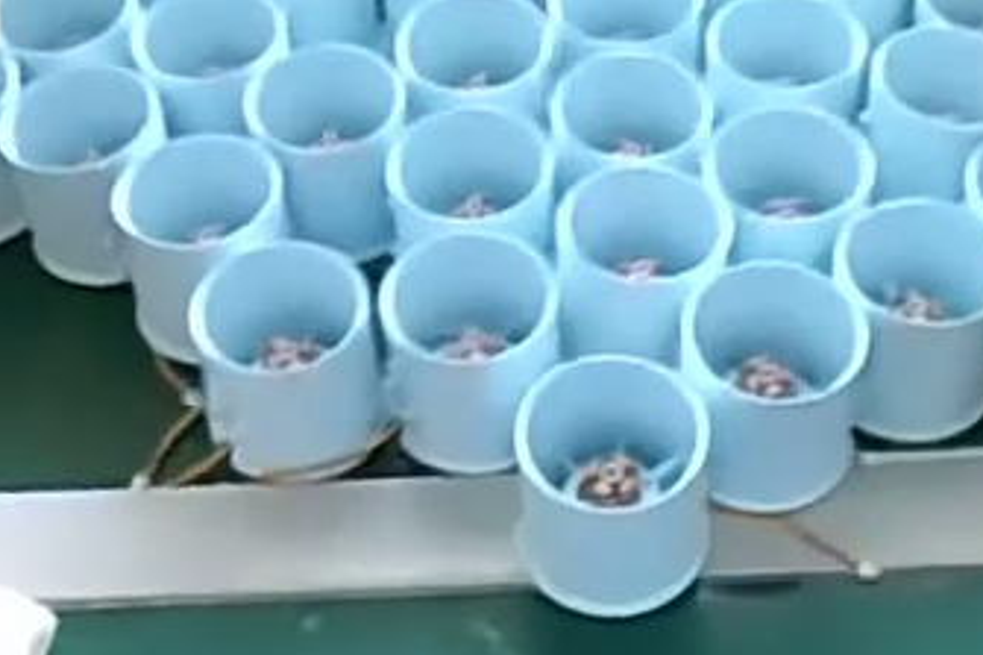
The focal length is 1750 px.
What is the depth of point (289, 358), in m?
0.509
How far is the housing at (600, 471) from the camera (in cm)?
48.9
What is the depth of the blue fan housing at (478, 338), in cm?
52.6
